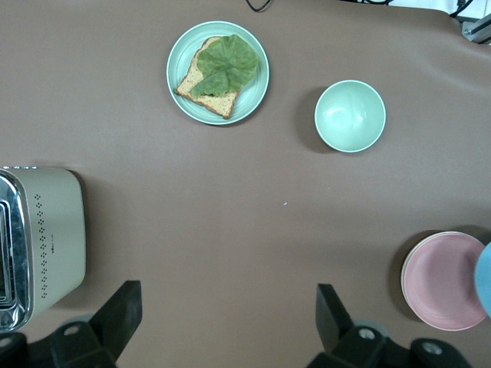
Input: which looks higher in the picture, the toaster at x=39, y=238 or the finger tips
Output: The toaster at x=39, y=238
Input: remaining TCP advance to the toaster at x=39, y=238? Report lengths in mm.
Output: 294 millimetres
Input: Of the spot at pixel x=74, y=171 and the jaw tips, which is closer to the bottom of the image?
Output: The jaw tips
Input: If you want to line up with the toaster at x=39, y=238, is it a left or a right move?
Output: Left
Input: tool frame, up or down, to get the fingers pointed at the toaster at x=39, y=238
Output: Down
